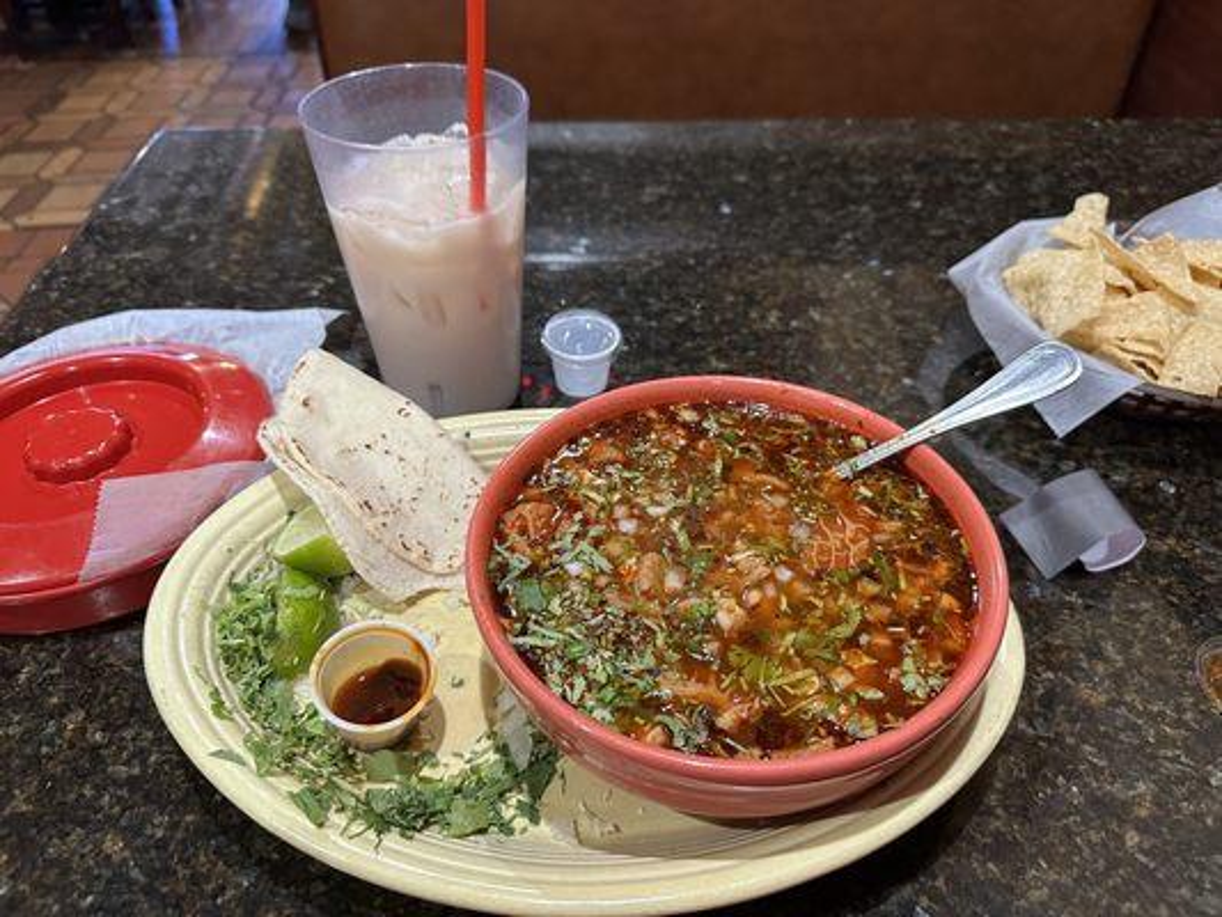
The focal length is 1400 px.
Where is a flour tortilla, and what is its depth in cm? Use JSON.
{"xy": [377, 475], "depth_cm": 55.2}
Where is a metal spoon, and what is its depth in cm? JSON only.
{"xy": [984, 400], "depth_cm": 54.2}
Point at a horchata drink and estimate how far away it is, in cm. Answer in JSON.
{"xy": [429, 225], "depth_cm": 57.2}
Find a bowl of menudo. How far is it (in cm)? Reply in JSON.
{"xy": [732, 592], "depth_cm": 48.9}
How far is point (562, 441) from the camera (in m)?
0.533
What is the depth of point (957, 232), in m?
0.783
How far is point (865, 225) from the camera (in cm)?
78.7
